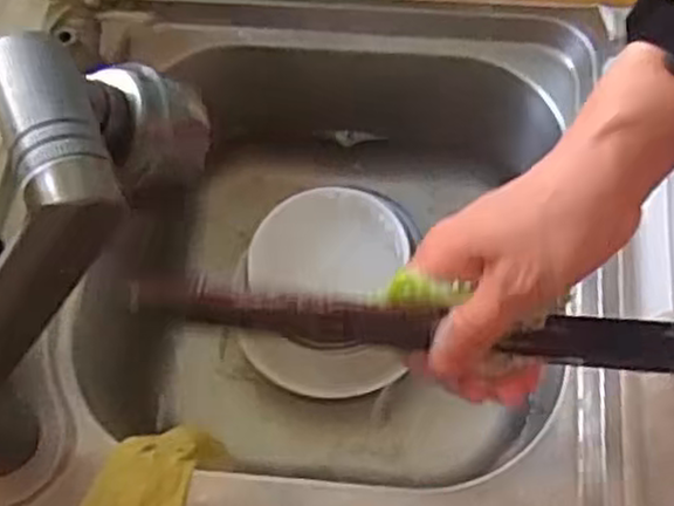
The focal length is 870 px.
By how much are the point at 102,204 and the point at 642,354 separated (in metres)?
0.258

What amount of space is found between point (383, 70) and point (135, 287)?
0.337 metres

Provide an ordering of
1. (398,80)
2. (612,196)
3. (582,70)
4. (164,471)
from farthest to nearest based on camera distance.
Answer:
(398,80) > (582,70) > (164,471) > (612,196)

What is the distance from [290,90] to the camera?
2.148 ft

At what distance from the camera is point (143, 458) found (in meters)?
0.483

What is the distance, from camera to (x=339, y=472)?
0.610m

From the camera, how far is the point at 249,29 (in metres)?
0.623

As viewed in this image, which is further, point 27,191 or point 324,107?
point 324,107

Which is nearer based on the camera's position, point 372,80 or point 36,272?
point 36,272

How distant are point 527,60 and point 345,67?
13.1cm

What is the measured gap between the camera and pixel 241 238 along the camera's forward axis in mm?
693

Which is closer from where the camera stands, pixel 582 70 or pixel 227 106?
pixel 582 70

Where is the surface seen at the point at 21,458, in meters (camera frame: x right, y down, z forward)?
(-0.175, 0.114, 0.492)

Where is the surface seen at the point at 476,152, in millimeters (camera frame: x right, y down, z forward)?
(116, -83, 717)

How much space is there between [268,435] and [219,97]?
24.9 centimetres

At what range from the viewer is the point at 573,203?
0.341 m

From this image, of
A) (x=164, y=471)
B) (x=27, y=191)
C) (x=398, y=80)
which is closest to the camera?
(x=27, y=191)

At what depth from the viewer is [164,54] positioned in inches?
24.30

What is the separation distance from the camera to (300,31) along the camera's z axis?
2.030ft

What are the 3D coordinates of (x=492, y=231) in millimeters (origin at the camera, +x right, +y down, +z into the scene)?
(63, -9, 354)

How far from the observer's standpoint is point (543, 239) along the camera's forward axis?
0.344 metres

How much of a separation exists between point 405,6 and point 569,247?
316 millimetres

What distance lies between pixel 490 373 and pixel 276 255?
0.871ft
